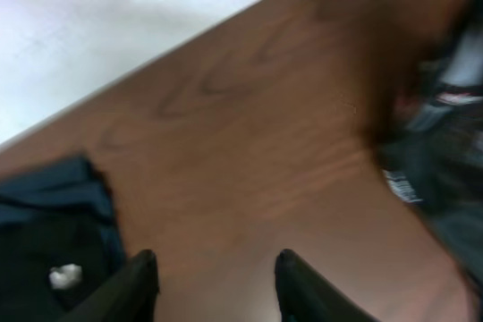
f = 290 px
Tell me which way, left or right, the TCP should go for the navy garment @ (33, 224). Answer in a sentence.
Answer:
To grasp the navy garment @ (33, 224), the jaws have to slide left.
What is the depth value of the navy garment @ (33, 224)? (Unit: inches) Answer in a sentence.
Answer:
The navy garment @ (33, 224) sits 16.3 inches from the camera.
